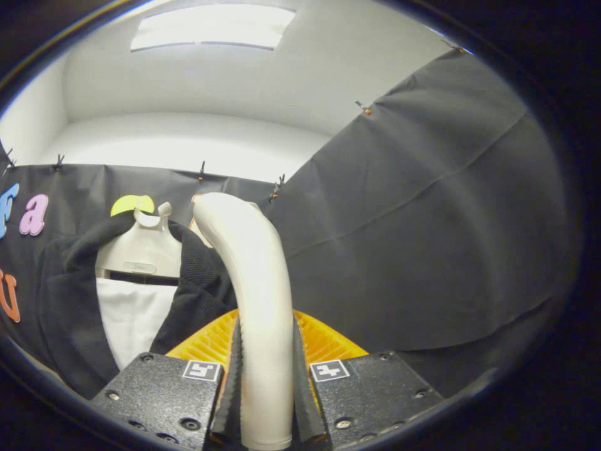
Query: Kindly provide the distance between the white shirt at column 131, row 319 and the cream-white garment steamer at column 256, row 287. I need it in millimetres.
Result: About 192 mm.
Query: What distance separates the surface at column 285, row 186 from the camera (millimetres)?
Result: About 851 mm.
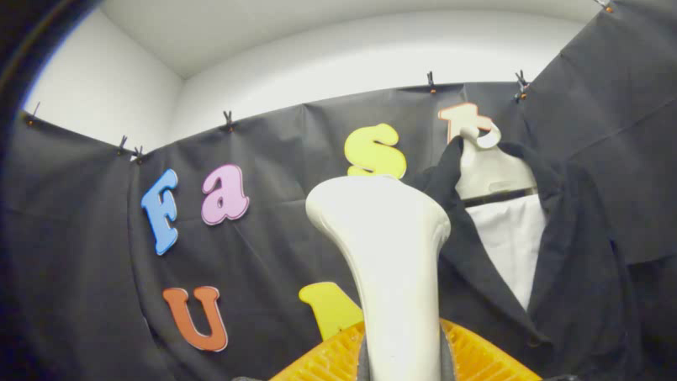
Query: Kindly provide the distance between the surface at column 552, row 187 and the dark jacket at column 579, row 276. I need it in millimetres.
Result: About 160 mm.
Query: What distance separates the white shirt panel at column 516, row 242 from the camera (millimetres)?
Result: About 298 mm.
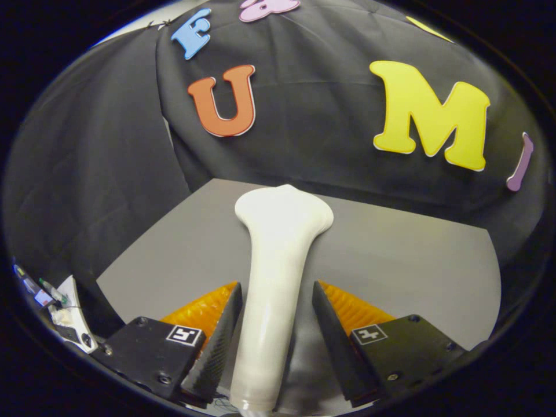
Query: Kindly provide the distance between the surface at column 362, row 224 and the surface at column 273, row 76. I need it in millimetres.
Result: About 505 mm.
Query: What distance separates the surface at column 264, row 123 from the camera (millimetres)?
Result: About 523 mm.
